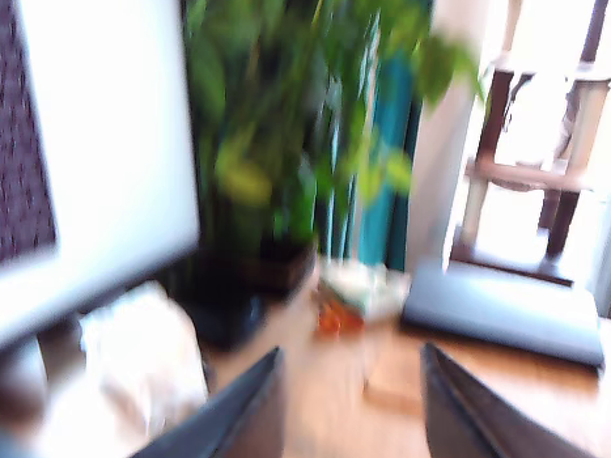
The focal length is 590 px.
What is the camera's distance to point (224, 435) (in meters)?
0.092

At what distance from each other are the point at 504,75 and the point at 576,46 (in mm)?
314

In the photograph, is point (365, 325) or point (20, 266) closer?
point (20, 266)

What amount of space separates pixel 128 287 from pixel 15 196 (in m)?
0.129

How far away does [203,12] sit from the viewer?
580mm

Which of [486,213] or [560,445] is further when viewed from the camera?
[486,213]

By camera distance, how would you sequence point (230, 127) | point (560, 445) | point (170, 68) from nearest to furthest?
point (560, 445)
point (170, 68)
point (230, 127)

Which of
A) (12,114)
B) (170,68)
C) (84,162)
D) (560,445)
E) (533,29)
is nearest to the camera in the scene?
(560,445)

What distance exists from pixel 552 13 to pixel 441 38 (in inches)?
89.48

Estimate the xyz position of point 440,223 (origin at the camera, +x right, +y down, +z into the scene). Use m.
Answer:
(0.601, -0.026, 2.608)

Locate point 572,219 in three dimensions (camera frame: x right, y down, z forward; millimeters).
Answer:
(1231, -46, 2677)

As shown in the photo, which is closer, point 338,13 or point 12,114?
point 12,114

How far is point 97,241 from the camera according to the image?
1.429 ft

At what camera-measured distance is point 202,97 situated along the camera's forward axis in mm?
580

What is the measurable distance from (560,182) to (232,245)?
2.368 meters

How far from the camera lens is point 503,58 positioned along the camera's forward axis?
2632 millimetres

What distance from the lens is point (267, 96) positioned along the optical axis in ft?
2.096

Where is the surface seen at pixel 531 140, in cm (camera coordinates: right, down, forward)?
(104.5, -40.9, 269.2)

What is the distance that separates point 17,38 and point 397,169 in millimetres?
540

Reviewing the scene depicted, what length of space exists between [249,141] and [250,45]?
0.107m

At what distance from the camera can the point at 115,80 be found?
16.94 inches

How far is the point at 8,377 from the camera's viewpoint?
49.6 centimetres

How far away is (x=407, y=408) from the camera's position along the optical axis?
537mm
